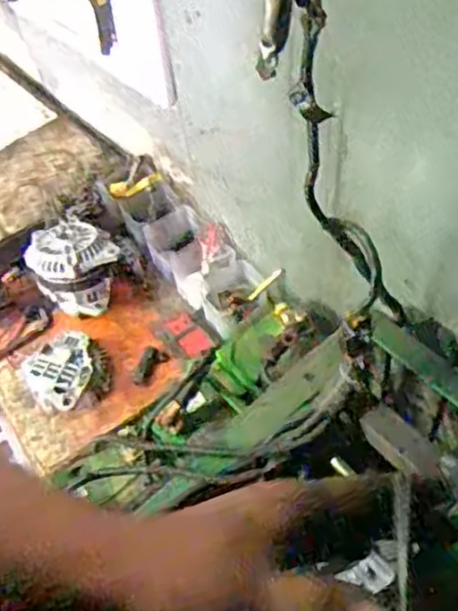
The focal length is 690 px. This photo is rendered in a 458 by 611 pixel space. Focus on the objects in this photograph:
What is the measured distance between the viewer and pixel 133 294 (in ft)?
4.134

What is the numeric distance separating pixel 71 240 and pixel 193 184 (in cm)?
24.6

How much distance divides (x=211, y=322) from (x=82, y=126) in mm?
580

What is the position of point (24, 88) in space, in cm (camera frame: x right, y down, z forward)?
(-48.9, -52.0, 162.1)

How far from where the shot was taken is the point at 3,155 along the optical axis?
4.843 feet

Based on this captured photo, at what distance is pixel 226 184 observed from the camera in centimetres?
122.3

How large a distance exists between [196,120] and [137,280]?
11.99 inches

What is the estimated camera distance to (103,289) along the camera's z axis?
124.8 cm

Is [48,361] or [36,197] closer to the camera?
[48,361]

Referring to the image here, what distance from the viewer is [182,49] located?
41.04 inches

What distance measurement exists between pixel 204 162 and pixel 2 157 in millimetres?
517

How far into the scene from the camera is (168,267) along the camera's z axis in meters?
1.324

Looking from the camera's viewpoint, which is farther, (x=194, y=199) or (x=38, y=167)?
(x=38, y=167)

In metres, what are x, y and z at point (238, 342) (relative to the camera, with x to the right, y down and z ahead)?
(0.014, 0.056, 1.107)

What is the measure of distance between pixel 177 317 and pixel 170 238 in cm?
16.3

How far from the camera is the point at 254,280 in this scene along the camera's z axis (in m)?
1.250

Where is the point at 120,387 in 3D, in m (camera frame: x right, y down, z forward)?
(-0.191, 0.141, 1.234)

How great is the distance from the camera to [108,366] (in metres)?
1.245

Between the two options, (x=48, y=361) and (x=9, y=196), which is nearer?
(x=48, y=361)

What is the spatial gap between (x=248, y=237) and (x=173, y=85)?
299mm

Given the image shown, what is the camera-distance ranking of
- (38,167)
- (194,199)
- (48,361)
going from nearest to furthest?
(48,361)
(194,199)
(38,167)

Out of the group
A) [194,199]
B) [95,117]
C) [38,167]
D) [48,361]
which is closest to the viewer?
[48,361]

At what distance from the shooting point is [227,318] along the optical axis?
1.236 m
